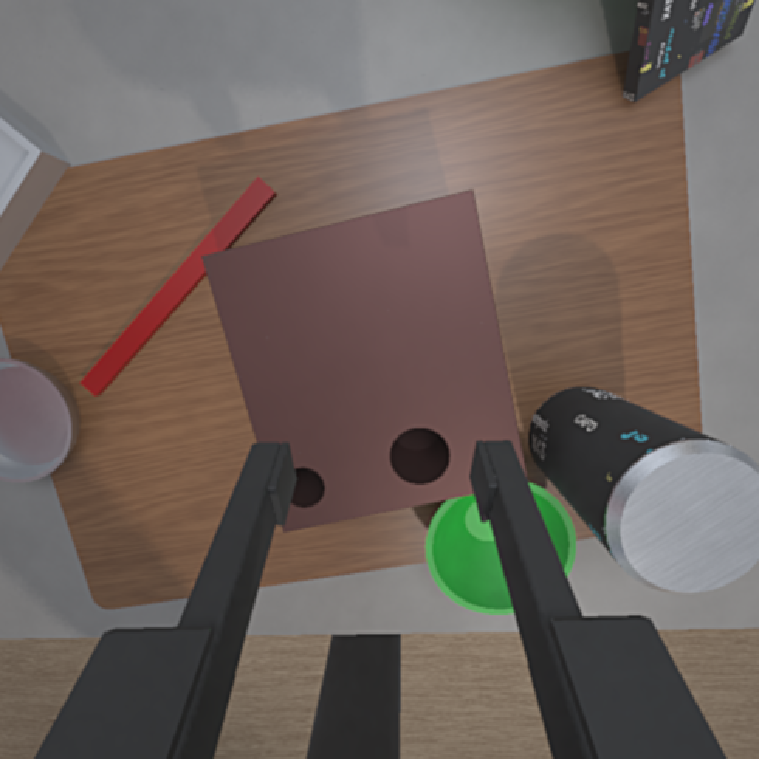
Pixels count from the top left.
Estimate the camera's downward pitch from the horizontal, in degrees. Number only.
77
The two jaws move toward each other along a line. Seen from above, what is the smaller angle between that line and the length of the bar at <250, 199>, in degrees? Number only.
46
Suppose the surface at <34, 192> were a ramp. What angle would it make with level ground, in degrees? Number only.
90
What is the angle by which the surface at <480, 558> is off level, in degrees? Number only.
47
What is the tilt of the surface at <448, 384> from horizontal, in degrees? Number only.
0
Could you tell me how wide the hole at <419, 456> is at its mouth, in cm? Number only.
3
